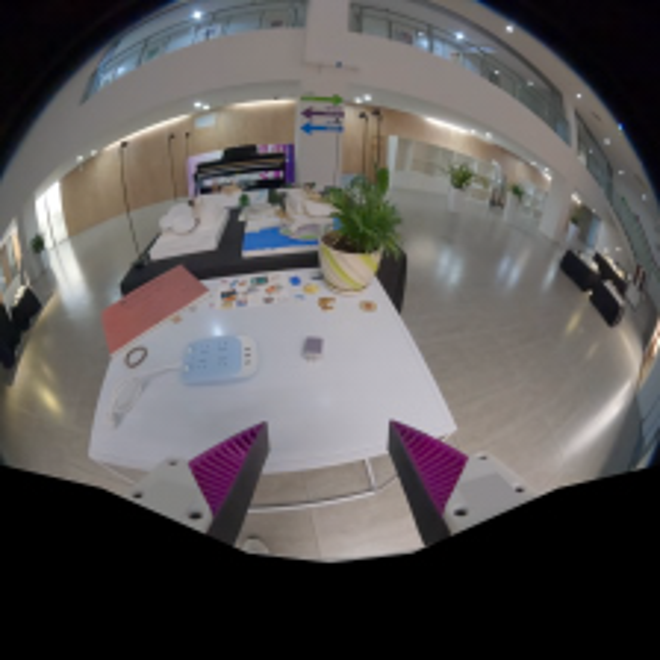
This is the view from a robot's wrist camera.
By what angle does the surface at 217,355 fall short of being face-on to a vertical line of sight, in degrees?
4 deg

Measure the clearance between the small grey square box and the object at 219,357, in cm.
10.8 cm

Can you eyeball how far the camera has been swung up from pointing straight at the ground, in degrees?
46 deg

